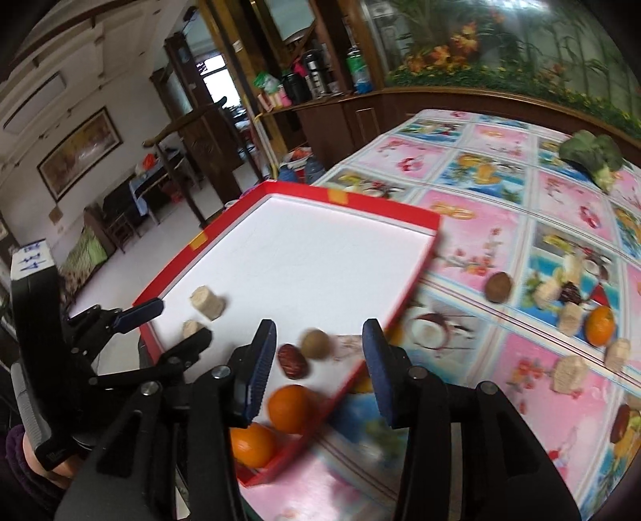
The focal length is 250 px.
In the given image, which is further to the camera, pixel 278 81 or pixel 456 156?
pixel 278 81

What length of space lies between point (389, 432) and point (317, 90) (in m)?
1.889

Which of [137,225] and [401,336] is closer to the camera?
[401,336]

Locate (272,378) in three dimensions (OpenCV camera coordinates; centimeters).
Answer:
(-3.4, 8.6, 17.1)

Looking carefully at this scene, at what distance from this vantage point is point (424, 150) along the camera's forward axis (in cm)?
36.3

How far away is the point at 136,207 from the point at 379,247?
409.2 cm

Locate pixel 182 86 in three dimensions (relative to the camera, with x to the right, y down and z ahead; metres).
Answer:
(-1.917, -2.532, 2.428)

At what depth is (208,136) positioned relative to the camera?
95.4 cm

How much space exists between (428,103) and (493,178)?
1.091 m

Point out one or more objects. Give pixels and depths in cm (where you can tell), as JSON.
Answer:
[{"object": "flowered tablecloth", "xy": [501, 225], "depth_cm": 20.6}, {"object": "brown fruit", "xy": [499, 287], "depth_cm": 14.8}, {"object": "green vegetable", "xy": [593, 154]}, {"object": "date", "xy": [293, 361], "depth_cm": 16.2}]

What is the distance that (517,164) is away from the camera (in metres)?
0.268

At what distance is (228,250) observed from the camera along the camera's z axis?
0.302 metres

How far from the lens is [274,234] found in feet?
0.969

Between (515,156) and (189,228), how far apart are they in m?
2.796

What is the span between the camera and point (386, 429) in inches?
4.99

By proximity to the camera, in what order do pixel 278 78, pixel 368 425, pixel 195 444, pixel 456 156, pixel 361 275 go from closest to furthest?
pixel 195 444
pixel 368 425
pixel 361 275
pixel 456 156
pixel 278 78

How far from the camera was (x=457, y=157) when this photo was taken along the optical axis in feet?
1.064

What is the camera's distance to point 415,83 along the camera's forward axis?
0.992 metres
